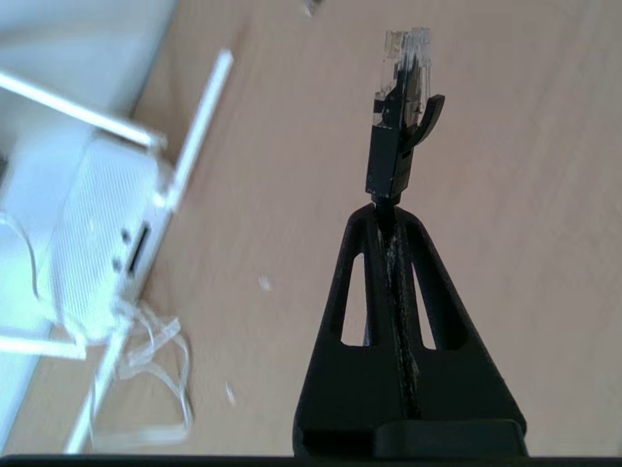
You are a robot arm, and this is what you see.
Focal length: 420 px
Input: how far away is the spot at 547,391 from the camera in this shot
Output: It's about 27.6 centimeters away.
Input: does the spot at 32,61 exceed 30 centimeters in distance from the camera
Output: Yep.
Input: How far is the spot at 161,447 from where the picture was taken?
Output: The depth is 43.1 centimeters.
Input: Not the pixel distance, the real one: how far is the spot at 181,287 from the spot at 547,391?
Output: I'd say 34.8 centimeters.
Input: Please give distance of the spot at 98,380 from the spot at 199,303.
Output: 16.6 centimeters or so.
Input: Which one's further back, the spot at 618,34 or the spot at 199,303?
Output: The farther one is the spot at 199,303.
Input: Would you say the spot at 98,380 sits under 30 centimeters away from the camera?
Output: Nope.
